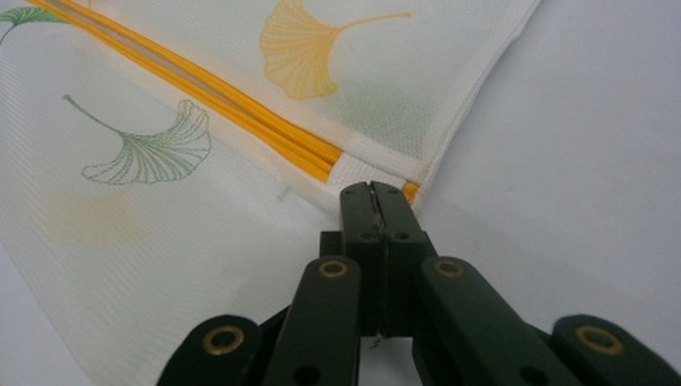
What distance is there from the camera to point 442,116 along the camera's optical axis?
11.9 centimetres

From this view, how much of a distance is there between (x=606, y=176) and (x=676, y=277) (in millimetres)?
31

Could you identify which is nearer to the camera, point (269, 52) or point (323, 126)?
point (323, 126)

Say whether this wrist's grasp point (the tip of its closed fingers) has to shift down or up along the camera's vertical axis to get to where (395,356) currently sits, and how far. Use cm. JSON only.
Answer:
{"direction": "down", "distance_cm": 3.2}

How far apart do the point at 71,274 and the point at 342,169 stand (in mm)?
95

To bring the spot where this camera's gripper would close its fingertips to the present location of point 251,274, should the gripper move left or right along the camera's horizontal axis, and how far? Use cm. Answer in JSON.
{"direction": "left", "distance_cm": 3.4}

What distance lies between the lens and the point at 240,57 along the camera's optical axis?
150 mm

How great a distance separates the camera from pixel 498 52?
126 mm

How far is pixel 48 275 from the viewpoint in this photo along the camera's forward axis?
0.12m

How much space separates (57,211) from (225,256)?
0.257ft

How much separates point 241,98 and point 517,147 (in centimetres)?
9.9

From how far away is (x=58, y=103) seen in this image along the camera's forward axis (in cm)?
16.6

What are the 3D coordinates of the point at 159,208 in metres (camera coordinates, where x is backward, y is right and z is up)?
(-0.120, -0.062, -0.005)

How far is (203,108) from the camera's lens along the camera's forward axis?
0.447ft

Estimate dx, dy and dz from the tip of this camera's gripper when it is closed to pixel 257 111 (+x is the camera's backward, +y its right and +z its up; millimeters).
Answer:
(-16, -39, 36)

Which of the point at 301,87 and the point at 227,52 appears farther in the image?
the point at 227,52

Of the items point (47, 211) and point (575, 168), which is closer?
point (575, 168)

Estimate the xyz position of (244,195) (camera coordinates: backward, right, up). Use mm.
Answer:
(-112, -31, -1)

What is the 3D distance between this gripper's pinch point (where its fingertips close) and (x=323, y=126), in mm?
32

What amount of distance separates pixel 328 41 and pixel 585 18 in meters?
0.10

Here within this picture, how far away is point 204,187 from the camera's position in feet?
0.39

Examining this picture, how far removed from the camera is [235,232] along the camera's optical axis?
10.6 cm

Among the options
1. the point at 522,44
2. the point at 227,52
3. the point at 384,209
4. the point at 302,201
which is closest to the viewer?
the point at 384,209

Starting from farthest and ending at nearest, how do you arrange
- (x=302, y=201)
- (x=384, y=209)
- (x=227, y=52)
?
(x=227, y=52) > (x=302, y=201) > (x=384, y=209)

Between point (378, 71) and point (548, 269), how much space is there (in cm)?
8.8

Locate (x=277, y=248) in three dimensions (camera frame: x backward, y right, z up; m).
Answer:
(-0.100, -0.018, -0.016)

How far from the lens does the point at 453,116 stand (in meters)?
0.12
